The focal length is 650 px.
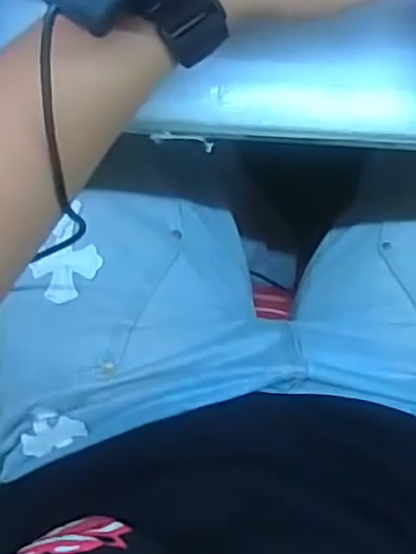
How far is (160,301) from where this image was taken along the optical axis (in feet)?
1.68

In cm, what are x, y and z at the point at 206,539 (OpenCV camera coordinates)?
(0.1, 13.1, 33.3)

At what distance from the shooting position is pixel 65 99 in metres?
0.26

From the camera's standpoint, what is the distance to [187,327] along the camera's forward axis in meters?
0.52

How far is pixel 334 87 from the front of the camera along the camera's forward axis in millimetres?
328

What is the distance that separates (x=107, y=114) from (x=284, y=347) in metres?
0.25

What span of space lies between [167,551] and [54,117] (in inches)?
7.90

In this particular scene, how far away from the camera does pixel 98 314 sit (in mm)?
499

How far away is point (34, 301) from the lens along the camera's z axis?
50.1 centimetres

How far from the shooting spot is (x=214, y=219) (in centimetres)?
55.3

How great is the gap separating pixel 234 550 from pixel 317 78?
0.24 metres

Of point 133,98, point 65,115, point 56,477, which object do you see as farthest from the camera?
point 56,477

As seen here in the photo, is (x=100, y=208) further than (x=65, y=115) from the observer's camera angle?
Yes

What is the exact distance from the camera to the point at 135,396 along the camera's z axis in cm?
48.4

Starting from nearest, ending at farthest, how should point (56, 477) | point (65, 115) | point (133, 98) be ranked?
point (65, 115) < point (133, 98) < point (56, 477)

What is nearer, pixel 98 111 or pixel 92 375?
pixel 98 111

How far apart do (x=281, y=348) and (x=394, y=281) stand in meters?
0.13

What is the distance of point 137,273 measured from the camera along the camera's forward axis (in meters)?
0.51

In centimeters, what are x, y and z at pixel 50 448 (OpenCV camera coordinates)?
(-11.2, 12.5, 50.3)

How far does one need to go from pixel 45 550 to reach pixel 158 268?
25.9cm

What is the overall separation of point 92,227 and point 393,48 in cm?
26.3

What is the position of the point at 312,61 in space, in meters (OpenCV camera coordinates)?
(0.053, -0.109, 0.325)

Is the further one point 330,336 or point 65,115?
point 330,336
